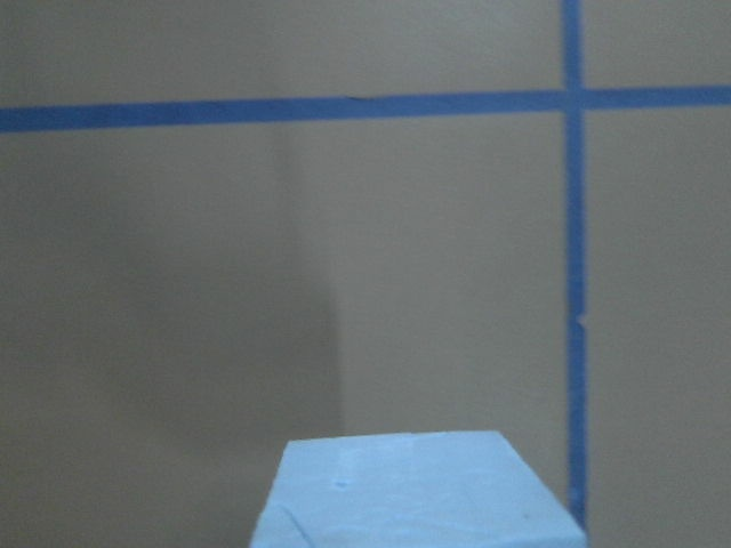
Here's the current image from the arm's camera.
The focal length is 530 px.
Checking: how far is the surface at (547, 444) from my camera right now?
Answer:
around 0.254 m
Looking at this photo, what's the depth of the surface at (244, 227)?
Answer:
around 0.231 m
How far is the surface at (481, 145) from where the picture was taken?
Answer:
around 0.244 m
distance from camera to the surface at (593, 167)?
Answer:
around 0.251 m
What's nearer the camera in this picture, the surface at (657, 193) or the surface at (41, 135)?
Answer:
the surface at (41, 135)
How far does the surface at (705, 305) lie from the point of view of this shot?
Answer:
around 0.262 m
